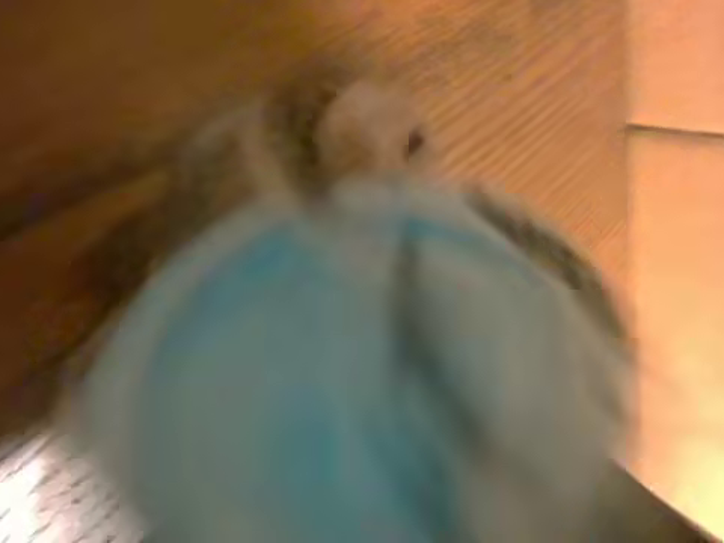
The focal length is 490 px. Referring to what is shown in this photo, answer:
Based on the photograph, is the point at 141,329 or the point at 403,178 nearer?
the point at 141,329

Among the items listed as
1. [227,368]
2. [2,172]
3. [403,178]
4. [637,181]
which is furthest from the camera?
[637,181]

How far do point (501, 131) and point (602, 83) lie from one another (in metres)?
0.06

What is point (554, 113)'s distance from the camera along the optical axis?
0.503 feet

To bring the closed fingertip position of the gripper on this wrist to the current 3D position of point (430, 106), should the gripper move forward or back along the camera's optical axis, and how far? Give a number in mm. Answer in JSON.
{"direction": "forward", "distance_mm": 27}

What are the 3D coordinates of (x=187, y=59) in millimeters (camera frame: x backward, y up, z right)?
(-86, 36, -30)

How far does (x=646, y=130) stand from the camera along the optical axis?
6.96 inches

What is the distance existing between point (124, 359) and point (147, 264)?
0.058 feet

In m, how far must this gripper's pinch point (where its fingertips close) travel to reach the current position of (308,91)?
0.07

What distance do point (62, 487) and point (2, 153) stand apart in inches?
2.33

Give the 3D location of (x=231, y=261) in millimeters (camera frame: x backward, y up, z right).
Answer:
(-99, 2, -25)

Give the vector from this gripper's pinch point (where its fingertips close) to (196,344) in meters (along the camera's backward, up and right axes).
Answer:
(-0.001, 0.021, -0.039)

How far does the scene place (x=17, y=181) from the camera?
0.252ft

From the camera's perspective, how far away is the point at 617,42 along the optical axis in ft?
0.54

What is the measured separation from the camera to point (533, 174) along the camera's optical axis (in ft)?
0.51

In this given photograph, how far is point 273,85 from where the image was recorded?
96 millimetres

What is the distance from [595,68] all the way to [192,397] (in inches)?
6.26

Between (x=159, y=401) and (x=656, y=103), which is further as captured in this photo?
(x=656, y=103)

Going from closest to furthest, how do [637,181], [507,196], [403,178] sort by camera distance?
1. [403,178]
2. [507,196]
3. [637,181]

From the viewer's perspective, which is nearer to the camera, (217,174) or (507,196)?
(217,174)

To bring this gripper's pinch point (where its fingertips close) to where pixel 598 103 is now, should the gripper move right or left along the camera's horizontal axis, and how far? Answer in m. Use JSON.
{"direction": "right", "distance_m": 0.076}

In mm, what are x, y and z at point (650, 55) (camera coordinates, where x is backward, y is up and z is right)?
(-162, 76, 101)

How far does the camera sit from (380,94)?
0.11 meters

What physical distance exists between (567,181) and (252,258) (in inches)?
4.77

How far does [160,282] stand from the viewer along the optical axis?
93mm

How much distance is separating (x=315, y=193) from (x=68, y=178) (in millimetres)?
45

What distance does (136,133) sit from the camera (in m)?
0.08
